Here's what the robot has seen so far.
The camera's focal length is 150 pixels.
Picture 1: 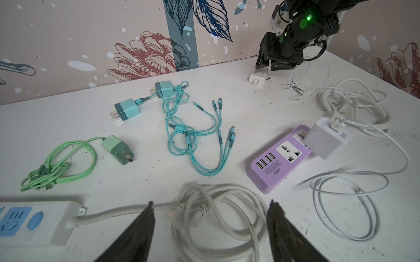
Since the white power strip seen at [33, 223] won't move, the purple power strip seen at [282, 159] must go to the left in the image to meet it.
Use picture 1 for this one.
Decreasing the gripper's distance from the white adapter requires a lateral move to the right.
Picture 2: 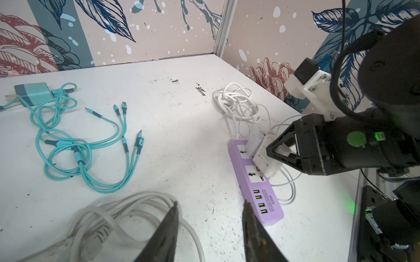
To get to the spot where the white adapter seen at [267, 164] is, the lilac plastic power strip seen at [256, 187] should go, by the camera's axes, 0.019 meters right, 0.042 meters up and 0.006 meters back.
